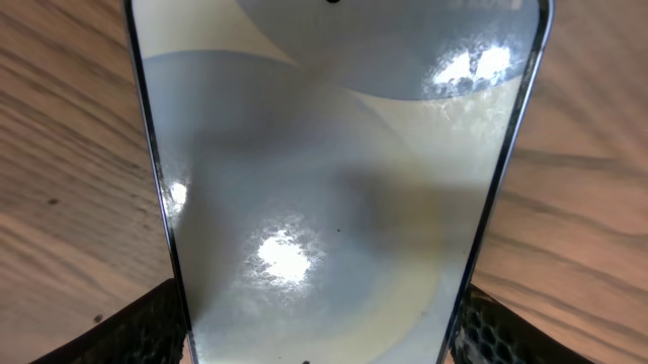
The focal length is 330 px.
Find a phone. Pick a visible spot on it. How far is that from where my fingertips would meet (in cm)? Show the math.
Where the fingertips would meet: pixel (321, 299), depth: about 9.5 cm
Phone: pixel (334, 106), depth: about 6.3 cm
Forward = object depth - fingertip depth = 6.3 - 9.5 = -3.2 cm
Right of the fingertips: about 0.3 cm
Down from the fingertips: about -4.8 cm
Total distance = sqrt(forward^2 + right^2 + down^2) = sqrt((-3.2)^2 + 0.3^2 + (-4.8)^2) = 5.8 cm
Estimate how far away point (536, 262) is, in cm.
10.2
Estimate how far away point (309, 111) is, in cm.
6.3
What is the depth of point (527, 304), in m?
0.11
